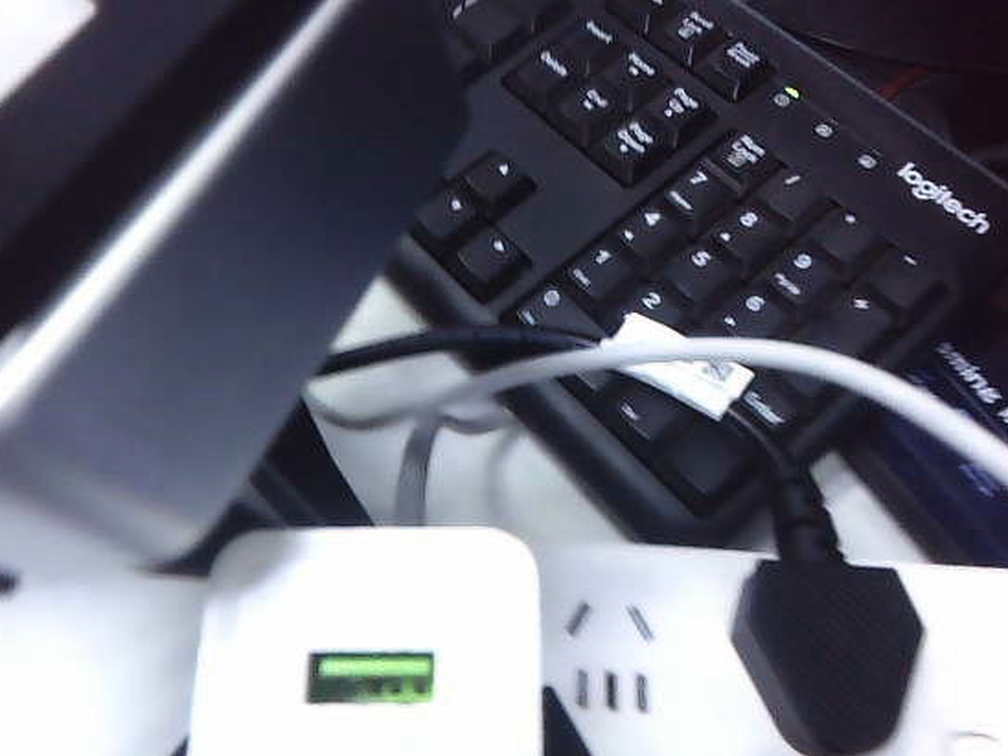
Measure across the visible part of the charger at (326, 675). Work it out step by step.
Actual size ≈ 3.2 cm
Edges: (197, 675), (539, 675)
Apparent size = 539 − 197 = 342 px
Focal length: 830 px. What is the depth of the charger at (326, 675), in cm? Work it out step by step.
Depth = focal length × actual size ÷ apparent size = 830 × 3.2 ÷ 342 = 7.8 cm
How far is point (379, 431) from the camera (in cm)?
24.0
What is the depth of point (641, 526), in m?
0.21
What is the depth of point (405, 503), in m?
0.22
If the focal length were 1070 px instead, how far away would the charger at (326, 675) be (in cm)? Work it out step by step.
Depth = focal length × actual size ÷ apparent size = 1070 × 3.2 ÷ 342 = 10.0 cm
